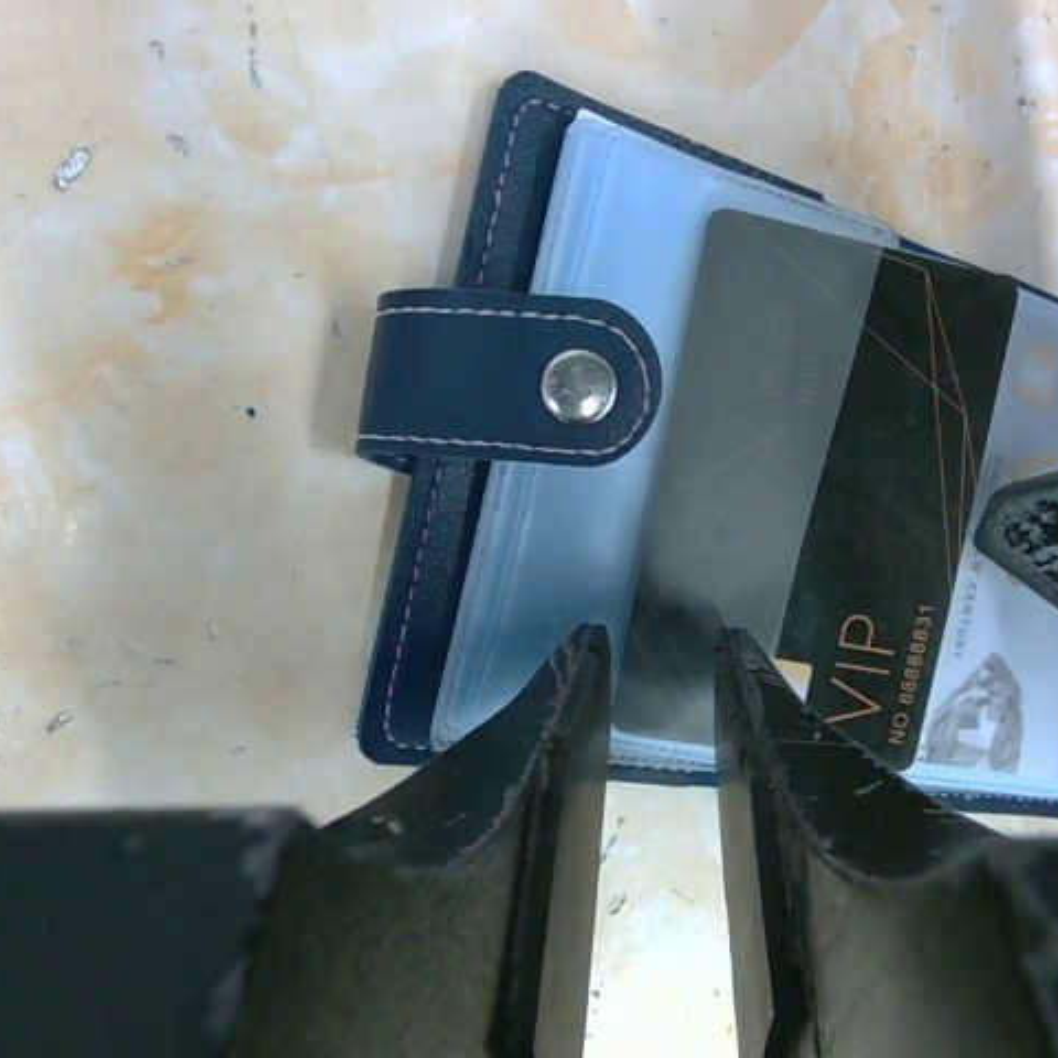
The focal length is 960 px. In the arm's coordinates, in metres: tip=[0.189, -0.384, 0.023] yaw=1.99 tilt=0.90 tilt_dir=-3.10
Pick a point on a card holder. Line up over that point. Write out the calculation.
Card holder: pixel (463, 428)
Going straight down, the gripper lands at: (649, 649)
Offset right in the image ~ -0.033 m
Offset up in the image ~ 0.033 m
Image right, in the arm's axes = (cos(yaw), sin(yaw)) = (cos(1.99), sin(1.99)) = (-0.407, 0.913)
Image up, in the arm's axes = (-sin(yaw), cos(yaw)) = (-0.913, -0.407)
Move = offset right * image right + offset up * image up = -0.033 * (-0.407, 0.913) + 0.033 * (-0.913, -0.407) = (-0.017, -0.044) m
Goal = tip + move = (0.189, -0.384) + (-0.017, -0.044) = (0.172, -0.428) m
Distance to move = sqrt((-0.017)**2 + (-0.044)**2) = 0.047 m
Lined up to begin with (within 0.02 m)? 0.047 >= 0.02, so no
